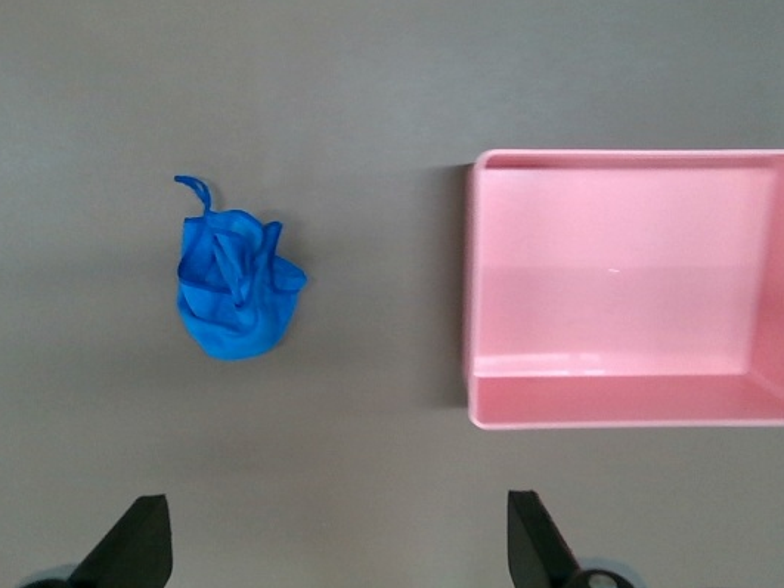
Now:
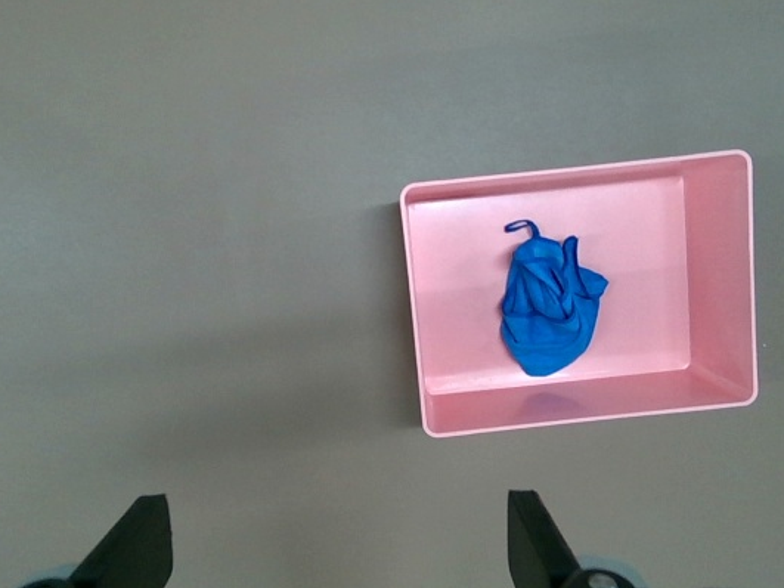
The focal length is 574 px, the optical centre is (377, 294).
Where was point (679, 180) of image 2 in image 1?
[772, 174]
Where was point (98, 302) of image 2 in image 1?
[116, 242]
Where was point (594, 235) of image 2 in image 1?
[667, 223]
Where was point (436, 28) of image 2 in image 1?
out of view
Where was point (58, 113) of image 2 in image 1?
[83, 20]
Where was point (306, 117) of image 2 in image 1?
[370, 57]
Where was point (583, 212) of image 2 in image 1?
[661, 197]
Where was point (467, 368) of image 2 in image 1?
[512, 351]
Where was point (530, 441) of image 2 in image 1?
[567, 432]
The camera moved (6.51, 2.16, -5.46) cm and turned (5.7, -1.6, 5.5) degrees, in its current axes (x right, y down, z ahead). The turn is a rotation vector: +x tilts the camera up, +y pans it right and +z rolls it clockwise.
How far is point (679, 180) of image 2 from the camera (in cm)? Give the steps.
Match in image 1: (772, 174)
Lens distortion: small
With the camera's turn undone = (772, 174) rotated by (-5.7, 1.6, -5.5) degrees = (778, 193)
Shift in x = 778 − 679 = 99 px
Pixels from centre = 778 − 377 = 401 px
Depth = (focal length × move right − pixels from centre × move ahead) / shift = (574 × 6.51 − 401 × (-5.46)) / 99 = (3736.74 − (-2189.46)) / 99 = 5926.2 / 99 = 59.9 cm
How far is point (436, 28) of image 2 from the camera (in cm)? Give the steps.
Match in image 1: out of view, so can't triangulate
Estimated depth ≈ 59.0 cm
